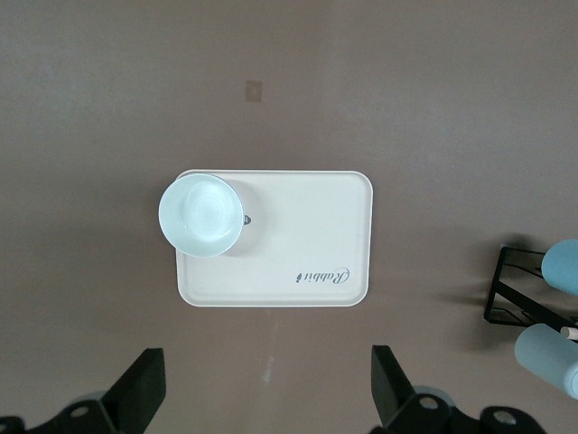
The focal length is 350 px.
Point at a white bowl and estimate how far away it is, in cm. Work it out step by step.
Location: (201, 214)
Edges: (159, 215), (243, 215)
Size in pixels = 243 − 159 = 84 px
Real size ≈ 11.8 cm
Distance from the camera = focal length × real size ÷ size in pixels = 350 × 11.8 ÷ 84 = 49.2 cm
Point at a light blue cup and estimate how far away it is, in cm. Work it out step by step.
Location: (561, 259)
Edges: (559, 242), (559, 289)
Size in pixels = 289 − 242 = 47 px
Real size ≈ 6.3 cm
Distance from the camera = focal length × real size ÷ size in pixels = 350 × 6.3 ÷ 47 = 46.9 cm
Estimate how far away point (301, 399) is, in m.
0.61
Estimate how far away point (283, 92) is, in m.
0.52
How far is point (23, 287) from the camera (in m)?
0.57
